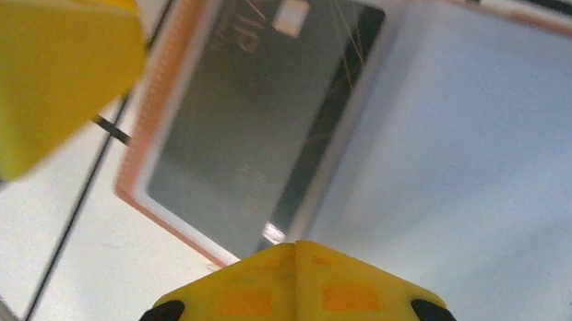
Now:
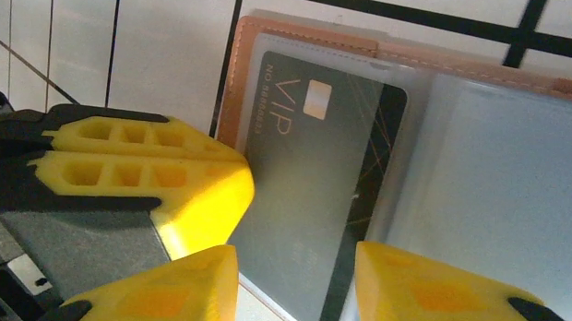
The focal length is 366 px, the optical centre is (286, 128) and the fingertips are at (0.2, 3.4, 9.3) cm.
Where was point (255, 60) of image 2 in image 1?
out of view
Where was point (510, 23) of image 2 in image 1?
out of view
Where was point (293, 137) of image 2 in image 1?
[257, 55]
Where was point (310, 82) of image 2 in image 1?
out of view
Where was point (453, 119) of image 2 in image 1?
[426, 43]
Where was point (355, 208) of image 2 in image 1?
[317, 123]
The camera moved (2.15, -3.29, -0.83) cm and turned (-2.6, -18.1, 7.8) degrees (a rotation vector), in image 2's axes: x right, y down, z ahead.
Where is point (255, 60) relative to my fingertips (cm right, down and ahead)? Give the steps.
Same point in image 1: out of view, so can't triangulate
Estimated depth ≈ 13.3 cm
Right of the camera = (x - centre x) · depth / focal length = (255 - 286) · 13.3 / 366 = -1.1 cm
Down from the camera = (y - centre y) · depth / focal length = (60 - 128) · 13.3 / 366 = -2.5 cm
Offset = (right, down, depth) - fingertips = (-1.1, -2.5, 13.3) - (0.2, 3.4, 9.3) = (-1.3, -5.9, 4.0) cm
Between the fingers? no
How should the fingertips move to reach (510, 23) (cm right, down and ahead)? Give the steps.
Same point in image 1: out of view, so can't triangulate
Estimated depth ≈ 8.7 cm
Right of the camera = (x - centre x) · depth / focal length = (510 - 286) · 8.7 / 366 = 5.3 cm
Down from the camera = (y - centre y) · depth / focal length = (23 - 128) · 8.7 / 366 = -2.5 cm
Offset = (right, down, depth) - fingertips = (5.3, -2.5, 8.7) - (0.2, 3.4, 9.3) = (5.1, -5.9, -0.6) cm
Between the fingers? no
